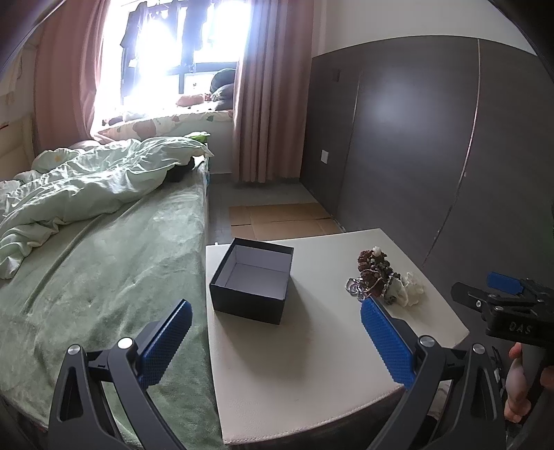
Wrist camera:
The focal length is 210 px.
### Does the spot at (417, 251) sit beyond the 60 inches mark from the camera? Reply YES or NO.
NO

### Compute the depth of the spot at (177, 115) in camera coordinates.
53.5 inches

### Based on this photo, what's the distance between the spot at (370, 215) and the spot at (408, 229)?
10.8 inches

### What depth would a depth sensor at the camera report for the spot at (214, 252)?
16.4 inches

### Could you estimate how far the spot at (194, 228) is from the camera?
19.7 inches

